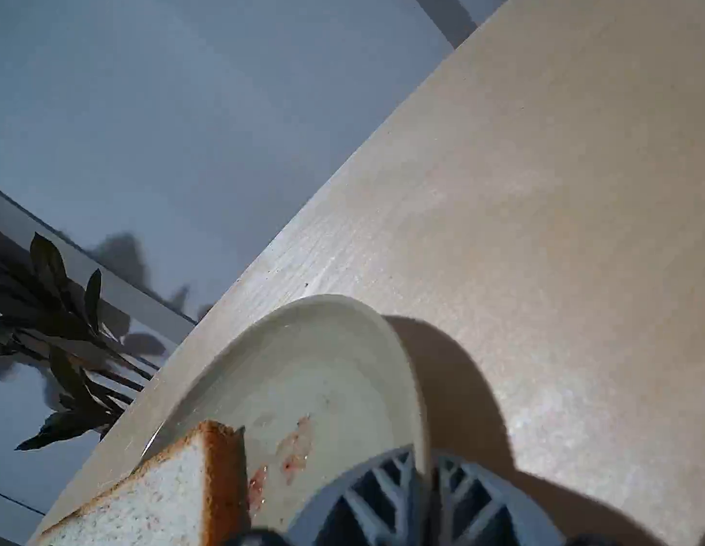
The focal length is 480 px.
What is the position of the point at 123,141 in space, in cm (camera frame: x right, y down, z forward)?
(-72.3, -41.7, 152.7)

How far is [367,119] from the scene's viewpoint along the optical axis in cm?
144.7

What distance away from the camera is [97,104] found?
4.814 feet

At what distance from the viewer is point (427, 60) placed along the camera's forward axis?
1400 millimetres

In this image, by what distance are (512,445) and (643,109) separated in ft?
0.412

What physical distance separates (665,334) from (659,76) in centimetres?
11.0

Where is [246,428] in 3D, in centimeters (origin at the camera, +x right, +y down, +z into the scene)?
(-4.4, 6.2, 19.0)

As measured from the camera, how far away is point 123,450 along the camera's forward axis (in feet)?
1.187

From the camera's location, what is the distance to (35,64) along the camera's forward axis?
4.538 feet

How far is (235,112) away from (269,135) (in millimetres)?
125

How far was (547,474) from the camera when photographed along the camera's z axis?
0.100 meters

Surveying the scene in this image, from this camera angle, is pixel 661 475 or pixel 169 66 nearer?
pixel 661 475

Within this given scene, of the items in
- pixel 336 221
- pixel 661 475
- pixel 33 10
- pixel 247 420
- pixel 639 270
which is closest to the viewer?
pixel 661 475

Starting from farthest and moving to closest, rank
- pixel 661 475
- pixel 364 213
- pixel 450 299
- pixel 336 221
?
pixel 336 221
pixel 364 213
pixel 450 299
pixel 661 475

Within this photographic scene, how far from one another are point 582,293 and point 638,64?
0.361 feet

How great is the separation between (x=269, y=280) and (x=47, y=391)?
66.21 inches

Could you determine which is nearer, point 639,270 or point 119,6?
point 639,270

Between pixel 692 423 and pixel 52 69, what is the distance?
1.762 metres

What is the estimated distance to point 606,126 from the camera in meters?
0.161

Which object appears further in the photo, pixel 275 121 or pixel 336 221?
pixel 275 121

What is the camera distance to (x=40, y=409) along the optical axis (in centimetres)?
181.4

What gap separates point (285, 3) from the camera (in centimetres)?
128.3

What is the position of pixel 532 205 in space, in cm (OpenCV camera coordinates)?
(6.4, -2.6, 16.5)
